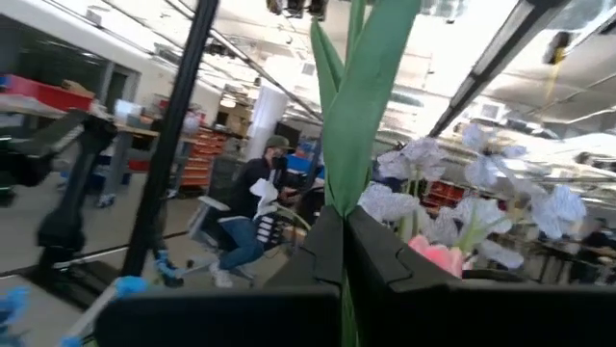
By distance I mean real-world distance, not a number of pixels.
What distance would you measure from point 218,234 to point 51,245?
178.3cm

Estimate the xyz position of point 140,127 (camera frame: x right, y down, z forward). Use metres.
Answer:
(-1.956, -0.509, 3.660)

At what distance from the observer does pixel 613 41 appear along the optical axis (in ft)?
9.320

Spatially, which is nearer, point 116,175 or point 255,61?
point 116,175

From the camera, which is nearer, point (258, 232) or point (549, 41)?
point (258, 232)

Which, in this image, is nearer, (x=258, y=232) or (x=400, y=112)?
(x=258, y=232)

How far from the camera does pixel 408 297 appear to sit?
0.172ft

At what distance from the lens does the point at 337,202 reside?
10.3 cm

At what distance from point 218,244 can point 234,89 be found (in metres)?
3.506

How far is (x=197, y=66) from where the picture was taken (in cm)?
66.0

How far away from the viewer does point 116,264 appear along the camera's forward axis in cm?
250.3

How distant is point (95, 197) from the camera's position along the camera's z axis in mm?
3656

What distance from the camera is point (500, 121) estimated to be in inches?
186.61

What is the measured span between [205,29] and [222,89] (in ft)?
16.065

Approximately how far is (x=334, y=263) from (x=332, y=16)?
14.060ft

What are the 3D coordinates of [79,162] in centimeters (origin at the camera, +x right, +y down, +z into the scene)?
(-54.0, -2.0, 73.7)

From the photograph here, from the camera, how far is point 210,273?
265.4 cm
